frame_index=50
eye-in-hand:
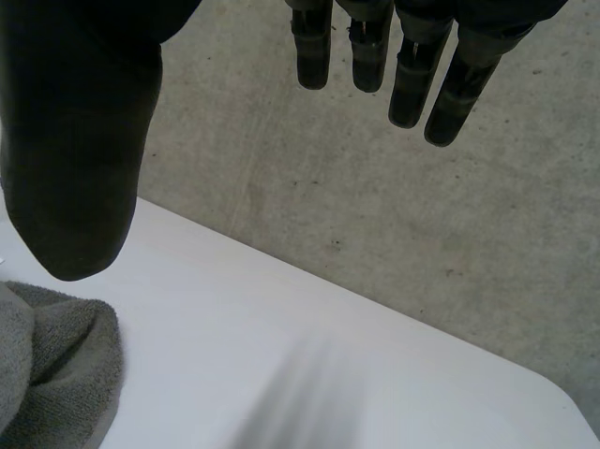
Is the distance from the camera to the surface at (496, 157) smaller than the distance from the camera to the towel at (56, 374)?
No
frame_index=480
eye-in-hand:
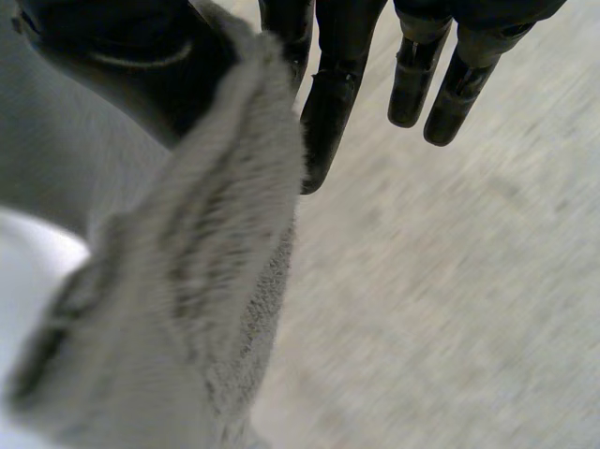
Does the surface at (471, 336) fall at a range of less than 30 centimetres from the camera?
No
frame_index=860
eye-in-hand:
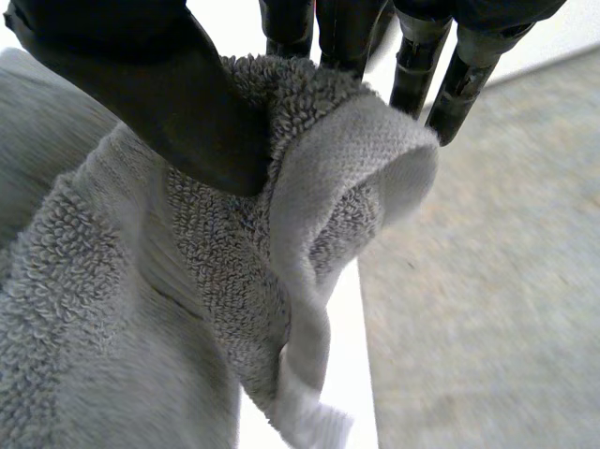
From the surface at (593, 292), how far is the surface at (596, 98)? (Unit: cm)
About 36.8 centimetres
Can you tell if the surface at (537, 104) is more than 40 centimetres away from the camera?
Yes
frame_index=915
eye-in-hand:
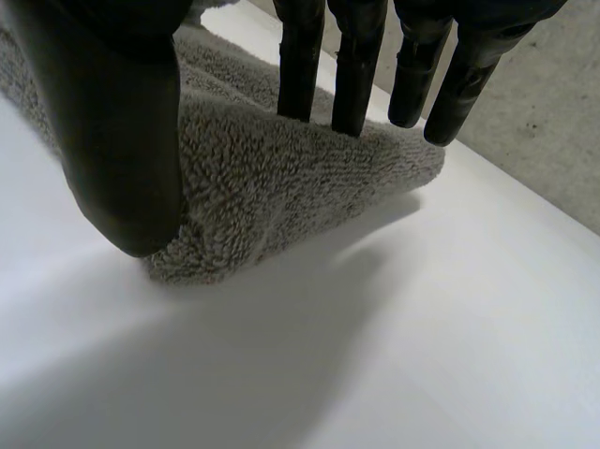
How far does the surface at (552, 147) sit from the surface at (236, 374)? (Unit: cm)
About 57.4 centimetres
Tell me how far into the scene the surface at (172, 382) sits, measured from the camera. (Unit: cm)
About 18.8 centimetres
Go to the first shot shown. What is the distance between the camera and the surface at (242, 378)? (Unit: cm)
About 41.5 centimetres
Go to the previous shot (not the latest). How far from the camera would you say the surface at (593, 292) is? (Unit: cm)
About 53.0 centimetres
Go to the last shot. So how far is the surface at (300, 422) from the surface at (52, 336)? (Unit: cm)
About 13.5 centimetres
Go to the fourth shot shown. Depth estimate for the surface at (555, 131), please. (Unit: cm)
About 54.0 centimetres
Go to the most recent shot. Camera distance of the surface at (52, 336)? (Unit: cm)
About 18.2 centimetres
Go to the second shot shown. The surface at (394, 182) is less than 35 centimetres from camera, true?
No
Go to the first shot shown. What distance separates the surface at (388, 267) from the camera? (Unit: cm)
About 66.9 centimetres
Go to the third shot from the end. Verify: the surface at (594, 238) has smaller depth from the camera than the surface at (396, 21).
Yes
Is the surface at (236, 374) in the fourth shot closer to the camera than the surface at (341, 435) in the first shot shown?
Yes
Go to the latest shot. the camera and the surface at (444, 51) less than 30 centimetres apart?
No
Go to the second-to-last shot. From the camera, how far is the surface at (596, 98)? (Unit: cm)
About 65.9 centimetres
